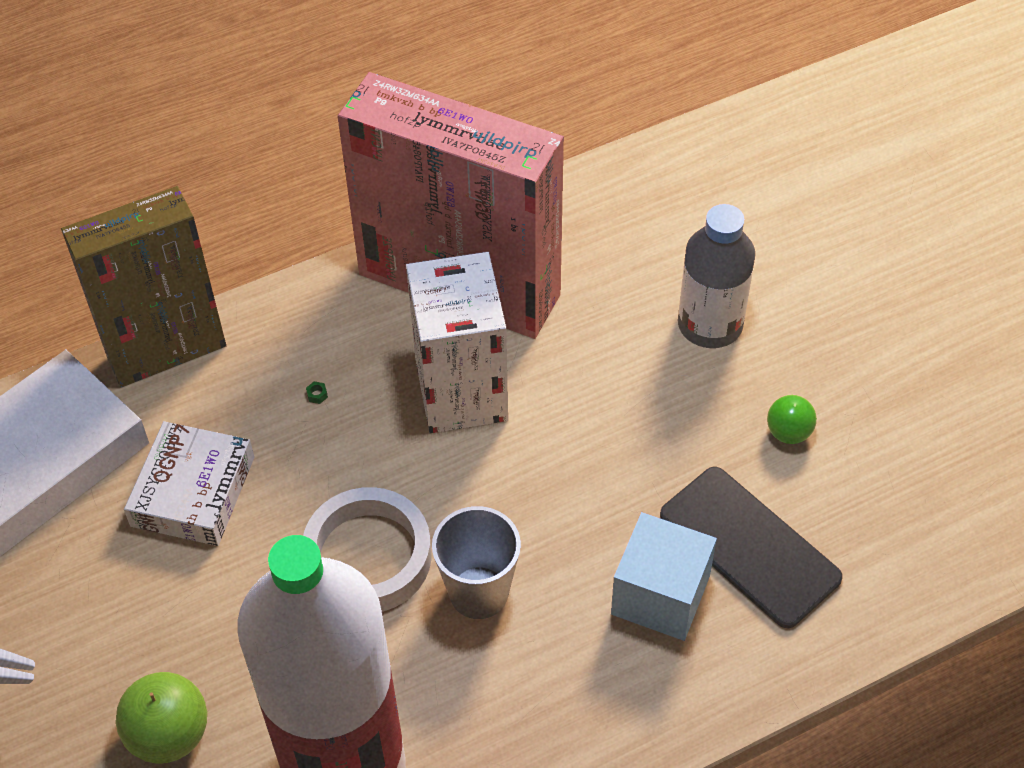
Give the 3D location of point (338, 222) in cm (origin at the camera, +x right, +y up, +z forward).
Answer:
(-26.2, 24.4, 251.5)

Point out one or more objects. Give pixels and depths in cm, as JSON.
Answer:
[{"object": "bottle", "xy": [716, 279], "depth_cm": 134.3}]

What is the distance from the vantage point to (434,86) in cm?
267.7

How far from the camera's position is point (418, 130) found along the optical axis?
129.4 centimetres

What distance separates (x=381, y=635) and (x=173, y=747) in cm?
24.4

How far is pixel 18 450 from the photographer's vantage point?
52.14 inches

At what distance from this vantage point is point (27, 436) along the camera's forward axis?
133.2 centimetres

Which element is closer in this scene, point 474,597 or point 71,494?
point 474,597

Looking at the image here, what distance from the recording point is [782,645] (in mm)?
1259

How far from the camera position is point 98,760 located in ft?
3.98

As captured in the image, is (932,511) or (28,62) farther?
(28,62)

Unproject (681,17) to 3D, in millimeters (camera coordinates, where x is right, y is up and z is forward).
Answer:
(281, 607, 2762)

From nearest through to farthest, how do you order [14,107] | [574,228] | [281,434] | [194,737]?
[194,737] → [281,434] → [574,228] → [14,107]

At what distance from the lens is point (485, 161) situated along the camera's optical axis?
4.183ft

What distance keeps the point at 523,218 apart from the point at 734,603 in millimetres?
340

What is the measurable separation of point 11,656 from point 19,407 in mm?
271

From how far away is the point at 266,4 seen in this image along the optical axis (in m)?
2.79

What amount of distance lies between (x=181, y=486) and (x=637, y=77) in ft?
5.11
